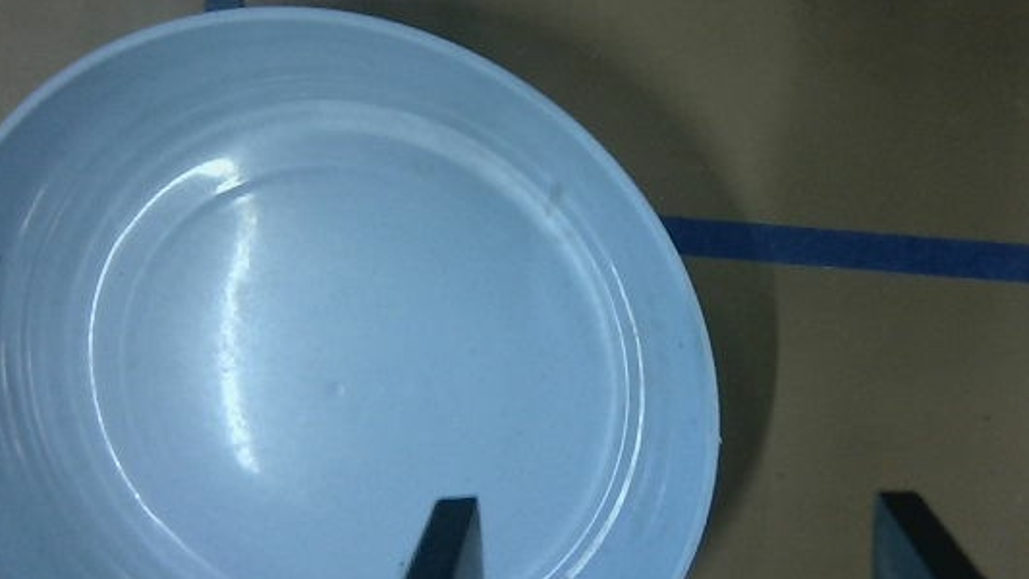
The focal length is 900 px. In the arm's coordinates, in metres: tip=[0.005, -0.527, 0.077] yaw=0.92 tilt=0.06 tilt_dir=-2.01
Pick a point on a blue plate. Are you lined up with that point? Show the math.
Blue plate: at (315, 350)
Going straight down, the gripper lands at: (670, 410)
Offset right in the picture ≈ -0.093 m
Offset up in the picture ≈ 0.013 m
Picture right, in the arm's axes = (cos(yaw), sin(yaw)) = (cos(0.92), sin(0.92)) = (0.606, 0.796)
Picture up, in the arm's axes = (-sin(yaw), cos(yaw)) = (-0.796, 0.606)
Move = offset right × picture right + offset up × picture up = -0.093 × (0.606, 0.796) + 0.013 × (-0.796, 0.606) = (-0.067, -0.066) m
Target = tip + move = (0.005, -0.527) + (-0.067, -0.066) = (-0.062, -0.593) m
Length of the move = √((-0.067)² + (-0.066)²) = 0.094 m
Lined up (within 0.02 m)? 0.094 ≥ 0.02, so no
